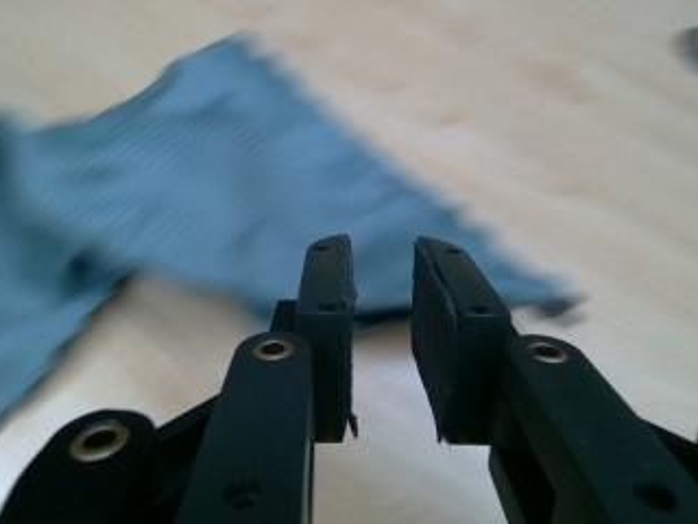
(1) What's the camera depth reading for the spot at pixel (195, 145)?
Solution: 7.6 inches
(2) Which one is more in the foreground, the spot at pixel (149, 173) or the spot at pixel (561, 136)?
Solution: the spot at pixel (149, 173)
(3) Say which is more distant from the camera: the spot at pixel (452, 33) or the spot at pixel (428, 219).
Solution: the spot at pixel (452, 33)
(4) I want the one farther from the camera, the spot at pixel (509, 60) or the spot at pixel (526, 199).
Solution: the spot at pixel (509, 60)
